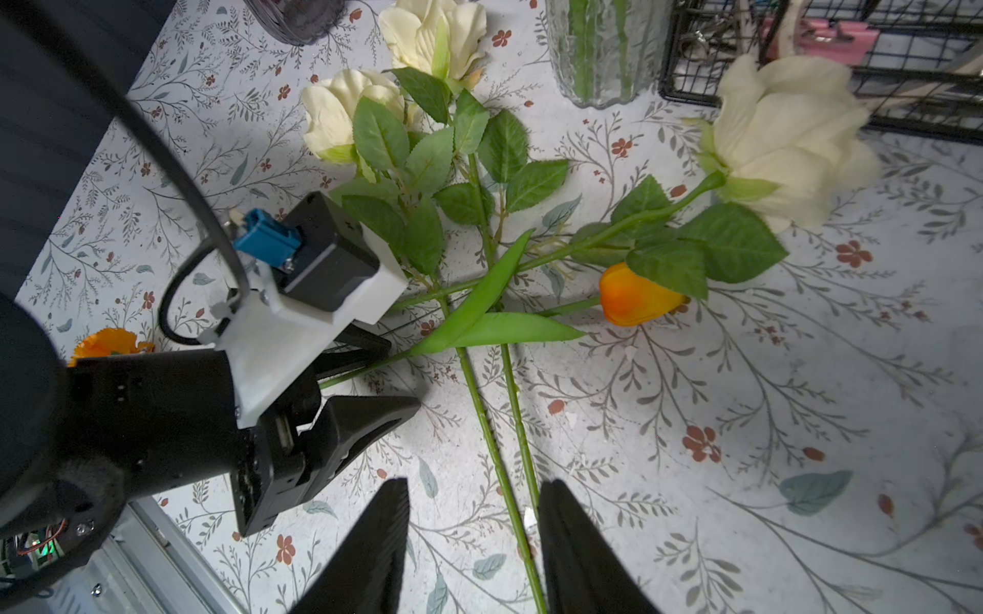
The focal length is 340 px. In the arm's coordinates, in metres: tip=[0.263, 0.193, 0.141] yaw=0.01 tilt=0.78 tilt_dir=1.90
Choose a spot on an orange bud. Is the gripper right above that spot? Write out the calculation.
Orange bud: pixel (636, 299)
Going straight down, the gripper lands at: (541, 443)
Offset right in the picture ≈ 0.059 m
Offset up in the picture ≈ 0.073 m
Picture right, in the arm's axes = (cos(yaw), sin(yaw)) = (cos(0.01), sin(0.01)) = (1.000, 0.010)
Picture up, in the arm's axes = (-sin(yaw), cos(yaw)) = (-0.010, 1.000)
Move = offset right × picture right + offset up × picture up = 0.059 × (1.000, 0.010) + 0.073 × (-0.010, 1.000) = (0.058, 0.074) m
Goal = tip + move = (0.263, 0.193) + (0.058, 0.074) = (0.321, 0.267) m
Length of the move = √(0.058² + 0.074²) = 0.094 m
Lined up (within 0.02 m)? 0.094 ≥ 0.02, so no
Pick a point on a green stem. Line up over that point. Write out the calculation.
Green stem: pixel (714, 180)
Going straight down, the gripper lands at: (541, 443)
Offset right in the picture ≈ 0.107 m
Offset up in the picture ≈ 0.137 m
Picture right, in the arm's axes = (cos(yaw), sin(yaw)) = (cos(0.01), sin(0.01)) = (1.000, 0.010)
Picture up, in the arm's axes = (-sin(yaw), cos(yaw)) = (-0.010, 1.000)
Move = offset right × picture right + offset up × picture up = 0.107 × (1.000, 0.010) + 0.137 × (-0.010, 1.000) = (0.106, 0.138) m
Goal = tip + move = (0.263, 0.193) + (0.106, 0.138) = (0.369, 0.331) m
Length of the move = √(0.106² + 0.138²) = 0.174 m
Lined up before moving (within 0.02 m)? 0.174 ≥ 0.02, so no
